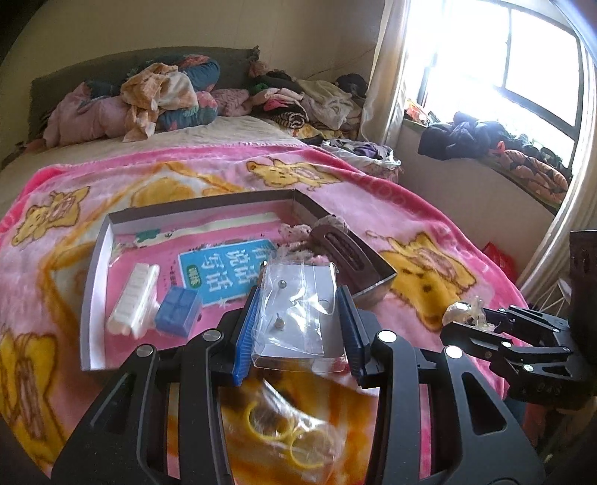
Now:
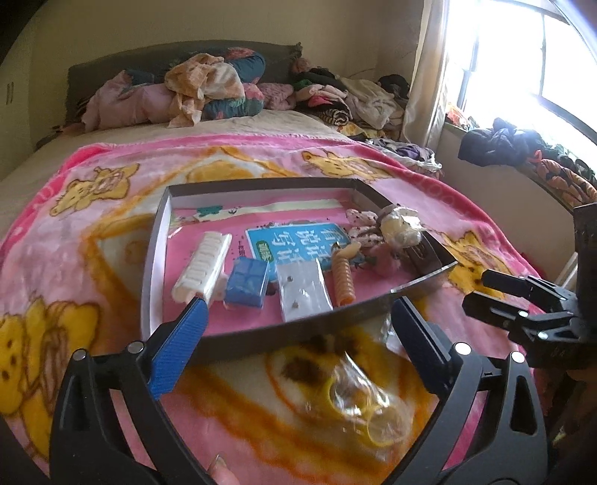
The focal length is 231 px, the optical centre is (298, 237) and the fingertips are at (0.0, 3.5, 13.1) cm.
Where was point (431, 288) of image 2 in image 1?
[369, 302]
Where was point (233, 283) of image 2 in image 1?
[162, 313]
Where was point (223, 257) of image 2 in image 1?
[150, 288]
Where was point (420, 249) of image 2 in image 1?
[356, 261]
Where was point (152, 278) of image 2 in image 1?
[91, 310]
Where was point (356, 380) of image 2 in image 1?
[276, 406]
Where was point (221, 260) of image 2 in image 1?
[148, 291]
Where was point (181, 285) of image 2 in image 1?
[113, 319]
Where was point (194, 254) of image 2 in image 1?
[125, 287]
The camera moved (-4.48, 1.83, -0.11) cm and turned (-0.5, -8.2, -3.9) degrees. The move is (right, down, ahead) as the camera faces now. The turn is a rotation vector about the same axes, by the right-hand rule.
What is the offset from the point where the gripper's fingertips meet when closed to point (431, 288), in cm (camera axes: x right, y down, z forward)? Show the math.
Match in image 1: (369, 302)
Lens distortion: too large to triangulate
Depth ≈ 21.2 cm
Right of the camera ≈ 14.2 cm
Down from the camera ≈ 5.5 cm
From the fingertips = (right, down, depth) − fingertips = (14.2, 5.5, 21.2) − (0.0, 3.5, 13.1) = (14.2, 2.0, 8.1) cm
Is that point where the fingertips would close? no
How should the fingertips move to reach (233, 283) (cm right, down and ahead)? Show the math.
Match in image 1: (162, 313)
Lens distortion: too large to triangulate
Depth ≈ 17.0 cm
Right of the camera ≈ -5.0 cm
Down from the camera ≈ 3.5 cm
From the fingertips = (right, down, depth) − fingertips = (-5.0, 3.5, 17.0) − (0.0, 3.5, 13.1) = (-5.0, 0.0, 3.9) cm
Is that point where the fingertips would close? no
